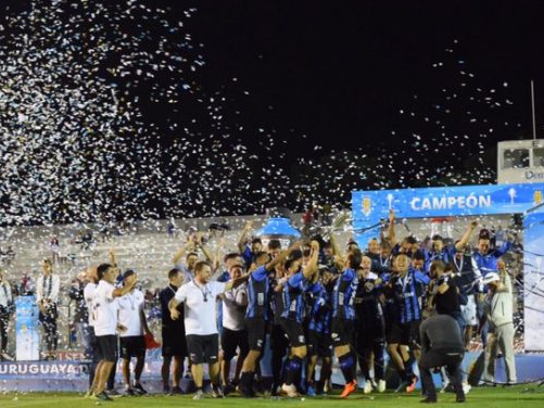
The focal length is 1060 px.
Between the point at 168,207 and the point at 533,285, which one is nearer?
the point at 533,285

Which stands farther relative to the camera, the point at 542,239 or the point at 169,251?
the point at 169,251

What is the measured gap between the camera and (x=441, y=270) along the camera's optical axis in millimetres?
13327

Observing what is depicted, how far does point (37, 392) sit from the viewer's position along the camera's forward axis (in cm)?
1849

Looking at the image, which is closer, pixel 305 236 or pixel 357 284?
pixel 357 284

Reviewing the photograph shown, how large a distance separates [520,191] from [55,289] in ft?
32.5

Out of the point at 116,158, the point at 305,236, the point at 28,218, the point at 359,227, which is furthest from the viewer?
the point at 28,218

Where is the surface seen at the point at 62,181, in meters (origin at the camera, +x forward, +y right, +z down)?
(33.56, -6.63, -0.70)

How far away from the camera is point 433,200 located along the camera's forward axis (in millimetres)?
22426

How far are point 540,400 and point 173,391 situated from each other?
5.64 meters

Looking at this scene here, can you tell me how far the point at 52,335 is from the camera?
2500 centimetres

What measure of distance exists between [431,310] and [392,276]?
6.30 feet

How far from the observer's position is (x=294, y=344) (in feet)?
48.1

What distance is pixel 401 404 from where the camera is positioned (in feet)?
44.2

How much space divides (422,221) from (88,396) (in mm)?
10578

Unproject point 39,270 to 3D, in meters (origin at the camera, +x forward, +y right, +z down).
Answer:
(37.69, -8.25, 2.37)

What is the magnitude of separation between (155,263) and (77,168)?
7302 mm

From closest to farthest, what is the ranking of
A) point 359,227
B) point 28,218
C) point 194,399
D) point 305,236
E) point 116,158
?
point 194,399 → point 305,236 → point 359,227 → point 116,158 → point 28,218

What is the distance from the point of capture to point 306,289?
14996 millimetres

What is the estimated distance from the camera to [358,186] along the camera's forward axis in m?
69.8

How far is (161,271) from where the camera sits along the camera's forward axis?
118 ft

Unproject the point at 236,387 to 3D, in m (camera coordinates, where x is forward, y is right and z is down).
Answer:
(16.21, -0.55, 2.81)

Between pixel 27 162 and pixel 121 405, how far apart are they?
12.6 meters
